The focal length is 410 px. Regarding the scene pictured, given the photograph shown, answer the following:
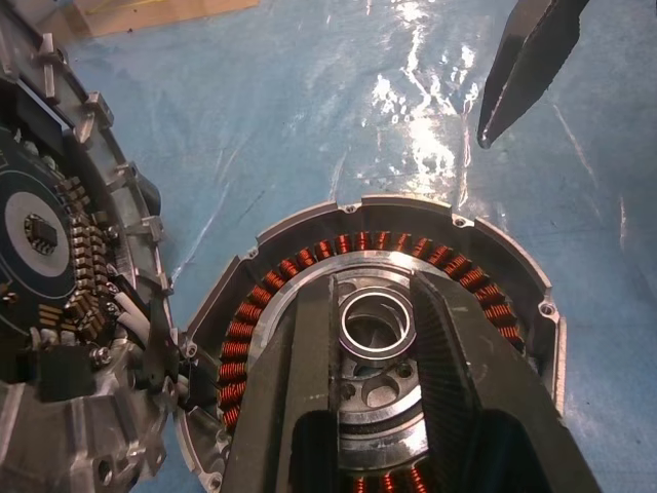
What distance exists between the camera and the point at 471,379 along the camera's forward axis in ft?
0.202

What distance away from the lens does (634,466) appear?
96 millimetres

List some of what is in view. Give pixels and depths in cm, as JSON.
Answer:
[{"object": "lid", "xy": [62, 257], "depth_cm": 8.2}]

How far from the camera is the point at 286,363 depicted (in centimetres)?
7.2

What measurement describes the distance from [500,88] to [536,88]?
13mm

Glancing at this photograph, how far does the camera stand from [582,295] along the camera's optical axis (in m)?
0.126

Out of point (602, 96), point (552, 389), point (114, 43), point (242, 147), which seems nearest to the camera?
point (552, 389)

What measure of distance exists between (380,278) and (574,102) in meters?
0.149

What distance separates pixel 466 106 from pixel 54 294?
0.200m

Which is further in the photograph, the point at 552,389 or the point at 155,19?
the point at 155,19

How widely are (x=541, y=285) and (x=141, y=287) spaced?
3.97 inches

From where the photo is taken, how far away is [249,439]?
6.0 cm

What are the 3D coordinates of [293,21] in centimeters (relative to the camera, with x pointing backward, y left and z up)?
(-35.9, 3.1, 20.6)

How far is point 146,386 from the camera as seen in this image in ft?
0.290

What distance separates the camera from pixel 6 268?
6.6 centimetres

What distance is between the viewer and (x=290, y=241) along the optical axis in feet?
0.429

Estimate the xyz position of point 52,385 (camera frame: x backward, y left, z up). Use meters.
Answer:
(-0.064, 0.044, -0.022)

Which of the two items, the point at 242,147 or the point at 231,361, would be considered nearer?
the point at 231,361
